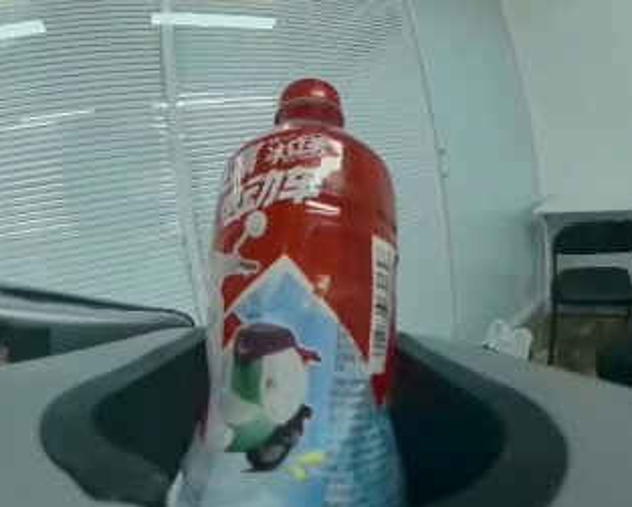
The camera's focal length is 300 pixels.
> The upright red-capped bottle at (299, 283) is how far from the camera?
About 0.07m.
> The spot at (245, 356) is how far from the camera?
About 0.07m.
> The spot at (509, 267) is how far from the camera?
About 1.58m.
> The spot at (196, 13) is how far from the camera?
About 0.70m.
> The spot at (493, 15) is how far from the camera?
About 1.37m.
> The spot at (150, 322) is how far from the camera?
About 0.11m.
